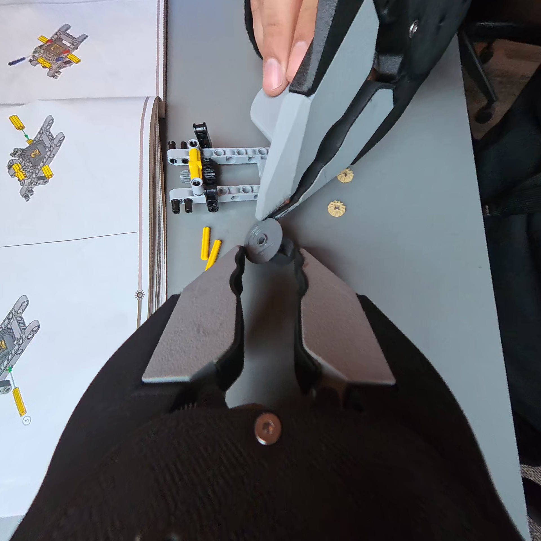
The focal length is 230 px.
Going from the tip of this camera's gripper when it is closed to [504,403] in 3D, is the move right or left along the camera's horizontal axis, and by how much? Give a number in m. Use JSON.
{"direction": "right", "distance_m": 0.141}

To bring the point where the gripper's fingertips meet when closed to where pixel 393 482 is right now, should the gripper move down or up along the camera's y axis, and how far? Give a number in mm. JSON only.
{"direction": "down", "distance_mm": 55}

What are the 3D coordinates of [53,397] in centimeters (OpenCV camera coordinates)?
(-12.4, 7.3, 13.0)

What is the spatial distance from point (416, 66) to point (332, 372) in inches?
6.38

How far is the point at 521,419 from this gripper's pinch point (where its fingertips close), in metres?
0.291

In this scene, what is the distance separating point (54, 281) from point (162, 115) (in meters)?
0.149

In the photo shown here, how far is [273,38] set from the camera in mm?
116

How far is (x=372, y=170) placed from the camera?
0.586ft

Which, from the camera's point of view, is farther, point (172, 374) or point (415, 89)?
point (415, 89)

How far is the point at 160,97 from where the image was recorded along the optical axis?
18.8 centimetres

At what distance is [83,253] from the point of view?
15.0 centimetres

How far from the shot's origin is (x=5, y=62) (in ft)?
0.637

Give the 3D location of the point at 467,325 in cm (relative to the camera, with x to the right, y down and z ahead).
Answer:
(12.9, 3.6, 14.9)

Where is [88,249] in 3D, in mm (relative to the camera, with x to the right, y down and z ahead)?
(-121, -14, 150)

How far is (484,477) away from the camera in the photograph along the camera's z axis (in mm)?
46

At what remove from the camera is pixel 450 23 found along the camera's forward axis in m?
0.118

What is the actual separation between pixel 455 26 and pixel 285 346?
20.1 centimetres

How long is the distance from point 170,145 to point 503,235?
0.872ft

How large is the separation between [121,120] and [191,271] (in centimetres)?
12.4

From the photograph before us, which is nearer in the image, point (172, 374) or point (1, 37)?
point (172, 374)

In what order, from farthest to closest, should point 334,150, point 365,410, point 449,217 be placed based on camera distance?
point 449,217 → point 334,150 → point 365,410

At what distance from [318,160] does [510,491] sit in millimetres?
213

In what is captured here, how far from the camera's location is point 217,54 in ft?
0.677

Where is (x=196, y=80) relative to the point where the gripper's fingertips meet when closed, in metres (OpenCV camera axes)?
(-0.064, -0.151, 0.046)

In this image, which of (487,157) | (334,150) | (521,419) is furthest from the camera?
(521,419)

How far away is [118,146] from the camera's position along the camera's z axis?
0.531ft

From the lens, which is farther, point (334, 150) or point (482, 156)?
point (482, 156)
